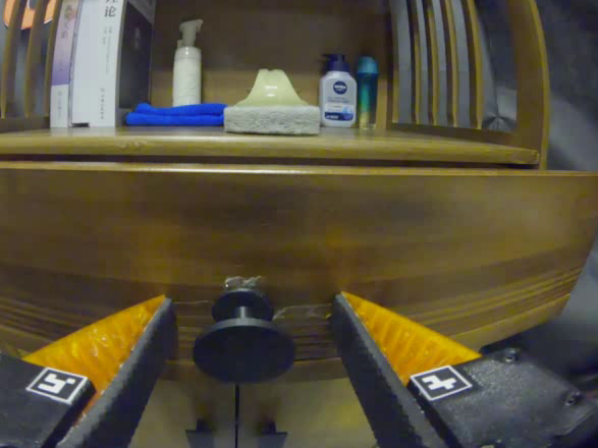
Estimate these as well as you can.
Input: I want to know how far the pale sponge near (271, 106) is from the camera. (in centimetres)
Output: 21.9 centimetres
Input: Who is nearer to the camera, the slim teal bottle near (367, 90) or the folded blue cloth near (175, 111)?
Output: The folded blue cloth
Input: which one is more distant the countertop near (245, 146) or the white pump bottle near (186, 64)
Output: The white pump bottle
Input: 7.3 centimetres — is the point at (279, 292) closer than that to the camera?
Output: No
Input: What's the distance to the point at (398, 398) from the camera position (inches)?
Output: 3.0 inches
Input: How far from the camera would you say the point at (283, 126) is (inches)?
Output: 8.7 inches
